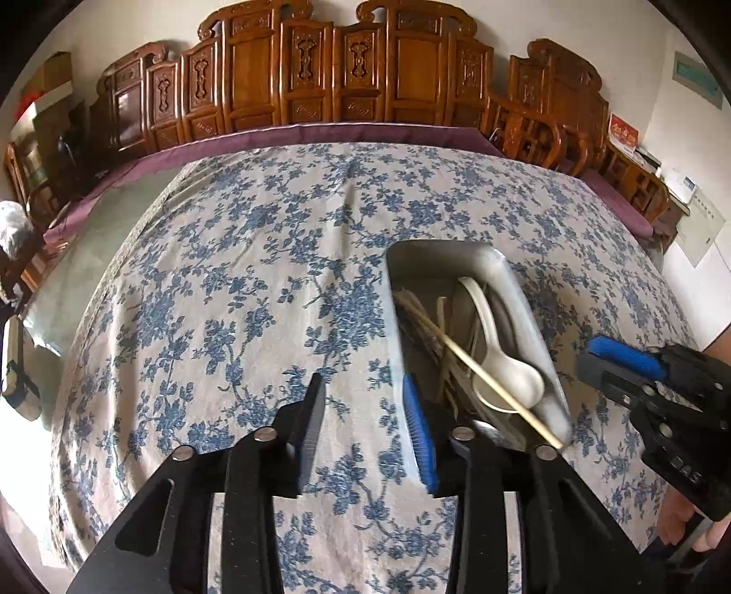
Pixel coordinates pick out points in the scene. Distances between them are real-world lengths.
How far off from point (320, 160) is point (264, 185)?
0.421 ft

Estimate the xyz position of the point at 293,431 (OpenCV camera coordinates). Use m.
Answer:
(-0.023, 0.039, 0.083)

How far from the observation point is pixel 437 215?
1.231ft

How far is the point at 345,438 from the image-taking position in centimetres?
20.0

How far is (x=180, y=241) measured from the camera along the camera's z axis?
1.087 feet

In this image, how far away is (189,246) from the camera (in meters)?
0.324

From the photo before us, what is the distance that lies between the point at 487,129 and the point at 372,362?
123.8 centimetres

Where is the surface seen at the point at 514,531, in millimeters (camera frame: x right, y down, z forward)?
(119, 176, 149)

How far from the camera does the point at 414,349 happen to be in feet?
0.801

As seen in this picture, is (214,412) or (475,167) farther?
(475,167)

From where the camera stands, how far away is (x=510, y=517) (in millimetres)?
156

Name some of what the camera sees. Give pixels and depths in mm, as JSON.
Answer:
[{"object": "floral tablecloth", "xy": [256, 284], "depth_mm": 288}, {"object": "shallow metal tray", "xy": [522, 323], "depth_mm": 222}]

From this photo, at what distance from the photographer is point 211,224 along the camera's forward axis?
0.354 meters

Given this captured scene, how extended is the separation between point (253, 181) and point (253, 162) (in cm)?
8.7

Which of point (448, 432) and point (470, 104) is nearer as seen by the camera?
point (448, 432)

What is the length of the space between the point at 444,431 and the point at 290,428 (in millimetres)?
50

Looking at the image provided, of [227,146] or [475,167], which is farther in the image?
[227,146]

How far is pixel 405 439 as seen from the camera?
201mm
